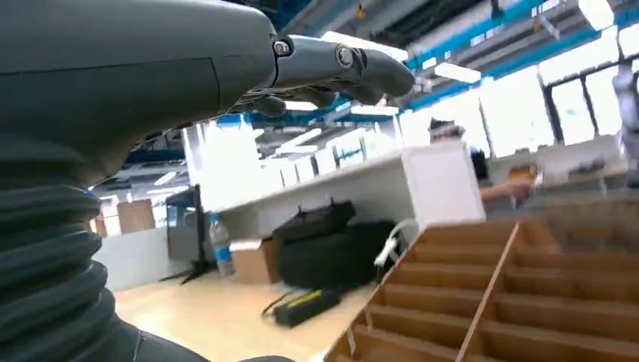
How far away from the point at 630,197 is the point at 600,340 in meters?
0.078

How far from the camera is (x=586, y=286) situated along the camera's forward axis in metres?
0.200

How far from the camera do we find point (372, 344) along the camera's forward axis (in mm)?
246

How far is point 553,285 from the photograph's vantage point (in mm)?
213

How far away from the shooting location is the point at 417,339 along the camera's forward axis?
23.7 cm

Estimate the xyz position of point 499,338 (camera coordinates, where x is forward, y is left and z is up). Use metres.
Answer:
(0.193, -0.108, -0.092)

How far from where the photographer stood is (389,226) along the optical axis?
2.415ft

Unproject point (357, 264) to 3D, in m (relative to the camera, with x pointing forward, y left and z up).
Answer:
(0.677, -0.081, -0.168)

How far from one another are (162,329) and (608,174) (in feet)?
7.601

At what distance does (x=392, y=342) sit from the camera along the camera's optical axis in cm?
23.2

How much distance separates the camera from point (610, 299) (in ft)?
0.629

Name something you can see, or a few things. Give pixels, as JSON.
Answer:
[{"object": "organizer", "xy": [512, 294]}]

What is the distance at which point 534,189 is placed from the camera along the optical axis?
87.28 inches
